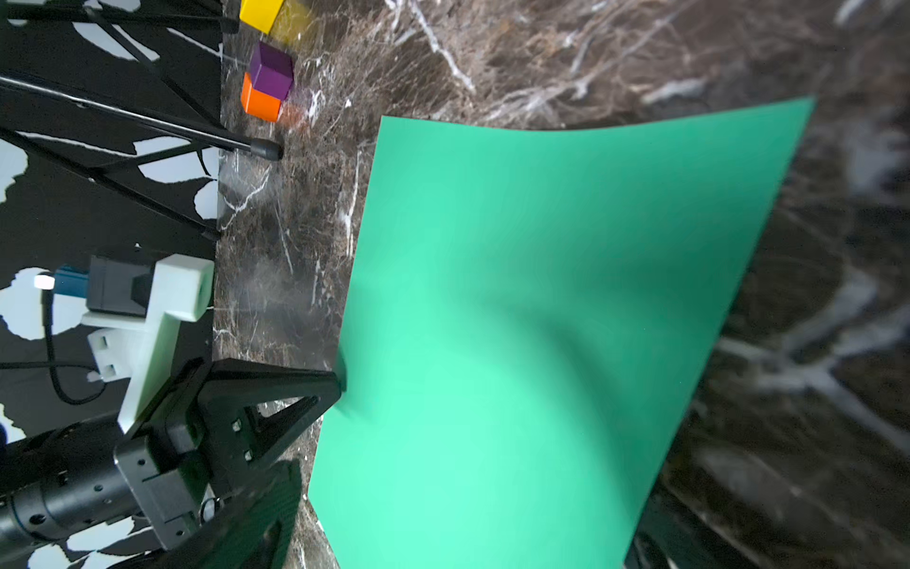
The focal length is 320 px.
Estimate the left/right move needed to align the gripper with the orange block. About 19.3 cm to the left, I think.
I need to point straight at the green paper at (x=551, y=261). How much left/right, how much up/down? 3.9 cm to the right and 4.2 cm up, roughly.
In this camera frame, is the orange block above or below where the gripper is pointing, i.e. should it move up or down? Up, in its own frame.
How far is it, along the gripper's heading, from the fingertips to the orange block? 30.3 cm from the fingertips.
Distance the end effector must still advance to draw even with the green paper? Around 5.3 cm forward.
